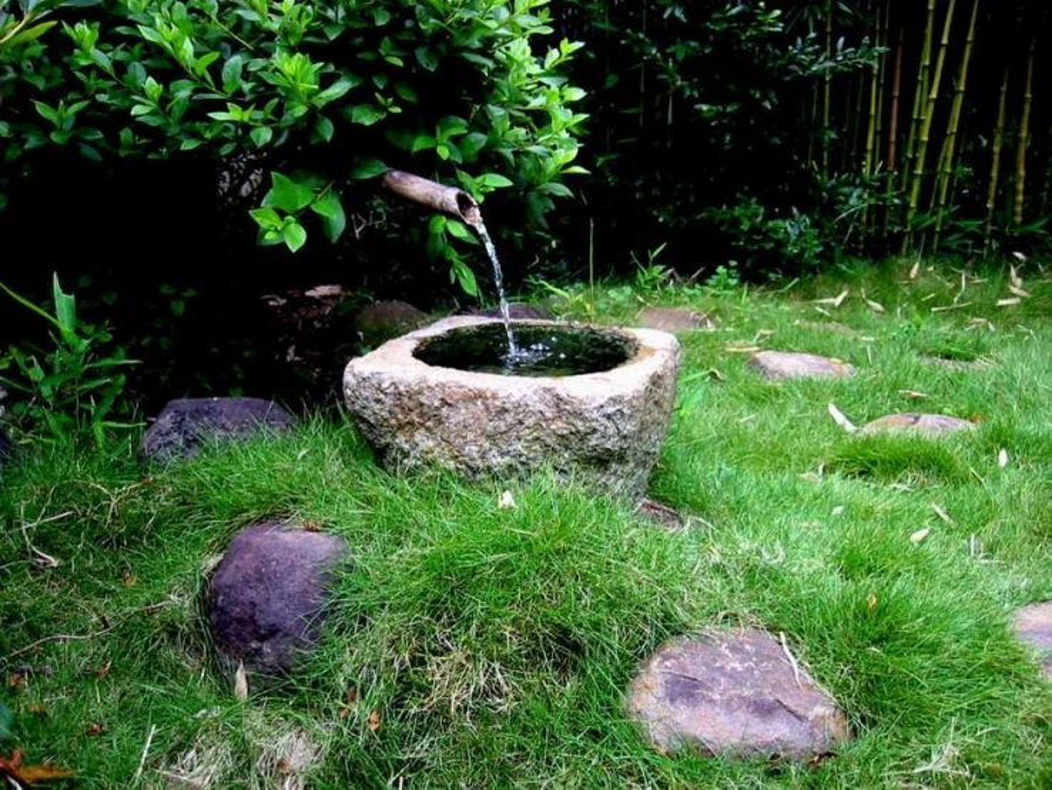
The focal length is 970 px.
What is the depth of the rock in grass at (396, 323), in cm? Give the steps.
Edges: (361, 341), (426, 313)
Physical size ≈ 26.4 cm
Apparent size = √((426 − 361)² + (341 − 313)²) = 71 px
Distance = focal length × physical size / apparent size = 970 × 26.4 / 71 = 360.7 cm
